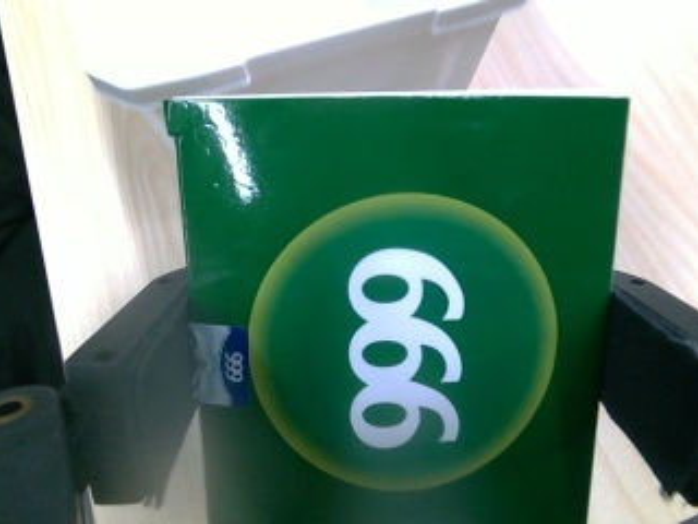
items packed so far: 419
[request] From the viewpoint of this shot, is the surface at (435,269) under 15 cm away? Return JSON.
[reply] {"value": true}
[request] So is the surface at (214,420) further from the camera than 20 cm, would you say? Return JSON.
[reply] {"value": false}
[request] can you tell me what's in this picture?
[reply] a glossy green box with white 999-style numbers in a yellow-edged circle sits between two dark gripper fingers, with a white plastic container behind it on a pale wood-grain surface.
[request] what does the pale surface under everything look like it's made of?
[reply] light-coloured wood
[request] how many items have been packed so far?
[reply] 419 items
